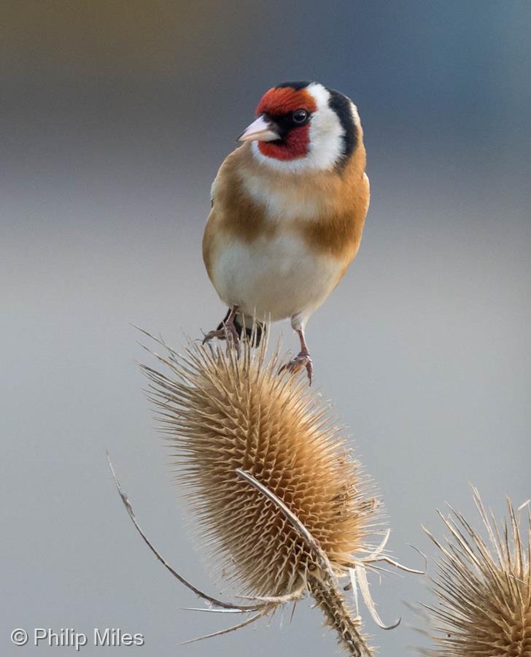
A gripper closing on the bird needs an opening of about 0.05 meters.
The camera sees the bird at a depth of 0.48 meters.
